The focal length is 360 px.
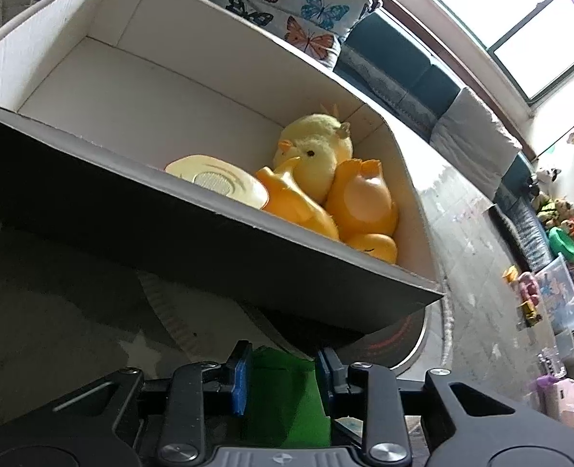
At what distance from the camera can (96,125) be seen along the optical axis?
196 mm

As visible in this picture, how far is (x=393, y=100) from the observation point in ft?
5.919

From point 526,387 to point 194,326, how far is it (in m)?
0.447

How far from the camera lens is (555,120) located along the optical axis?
2.151 m

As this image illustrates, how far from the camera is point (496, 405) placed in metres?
0.069

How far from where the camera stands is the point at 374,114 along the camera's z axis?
12.29 inches

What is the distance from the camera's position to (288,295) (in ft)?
0.630

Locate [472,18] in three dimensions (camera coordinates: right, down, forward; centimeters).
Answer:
(137.4, -164.6, 207.7)

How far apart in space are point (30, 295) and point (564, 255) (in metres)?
2.366

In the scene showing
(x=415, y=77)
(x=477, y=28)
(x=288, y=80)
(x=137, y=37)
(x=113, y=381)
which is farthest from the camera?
(x=477, y=28)

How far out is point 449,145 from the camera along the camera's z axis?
6.075ft

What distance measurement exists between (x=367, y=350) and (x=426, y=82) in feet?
6.212

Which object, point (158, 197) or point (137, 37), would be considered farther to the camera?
point (137, 37)

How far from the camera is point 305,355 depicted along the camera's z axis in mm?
207

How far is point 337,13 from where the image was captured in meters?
1.334

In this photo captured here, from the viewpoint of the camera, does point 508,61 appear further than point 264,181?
Yes

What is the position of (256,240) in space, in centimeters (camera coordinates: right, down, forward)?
(-1.3, 0.3, 14.7)

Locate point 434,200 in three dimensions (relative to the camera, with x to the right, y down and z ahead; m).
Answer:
(0.205, -0.048, 0.470)

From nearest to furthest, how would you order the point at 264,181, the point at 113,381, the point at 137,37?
the point at 113,381, the point at 264,181, the point at 137,37

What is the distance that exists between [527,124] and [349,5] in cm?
206.2

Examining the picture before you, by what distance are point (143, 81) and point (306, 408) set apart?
0.247 meters

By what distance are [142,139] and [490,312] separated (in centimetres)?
43.1
